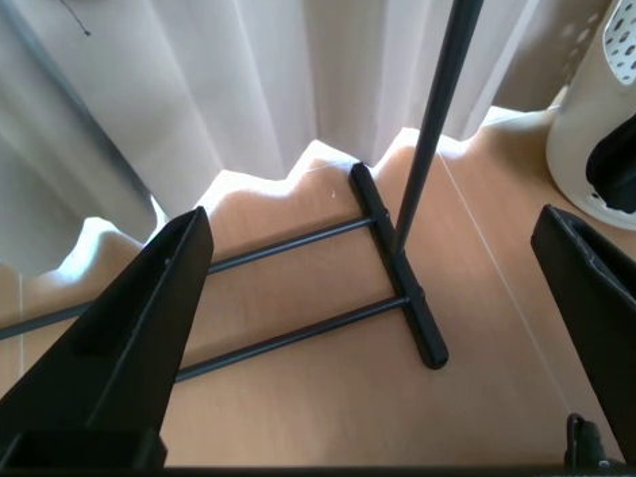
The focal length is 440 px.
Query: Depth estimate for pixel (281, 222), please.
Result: About 86.8 centimetres.
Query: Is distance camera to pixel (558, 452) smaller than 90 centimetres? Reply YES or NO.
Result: YES.
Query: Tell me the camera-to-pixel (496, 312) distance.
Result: About 76.6 centimetres.
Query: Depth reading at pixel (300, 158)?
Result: About 91.4 centimetres.
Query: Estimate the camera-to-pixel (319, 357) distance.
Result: About 74.5 centimetres.
